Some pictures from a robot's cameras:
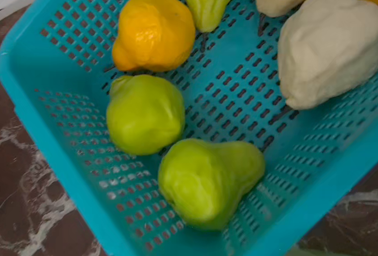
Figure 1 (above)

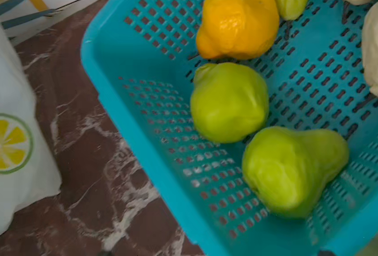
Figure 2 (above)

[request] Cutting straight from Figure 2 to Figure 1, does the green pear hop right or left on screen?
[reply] Left.
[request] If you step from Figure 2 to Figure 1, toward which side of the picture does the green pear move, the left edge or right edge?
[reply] Left edge.
